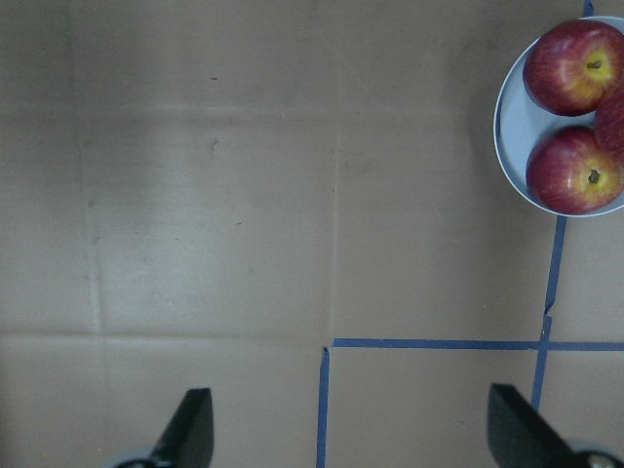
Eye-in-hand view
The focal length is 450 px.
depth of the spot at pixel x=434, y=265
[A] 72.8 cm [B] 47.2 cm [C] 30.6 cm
B
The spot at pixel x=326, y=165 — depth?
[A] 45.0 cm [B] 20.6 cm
A
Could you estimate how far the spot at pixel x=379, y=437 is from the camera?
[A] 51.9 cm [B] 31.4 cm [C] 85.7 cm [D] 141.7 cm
A
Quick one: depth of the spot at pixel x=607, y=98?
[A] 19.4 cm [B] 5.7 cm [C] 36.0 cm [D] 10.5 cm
C
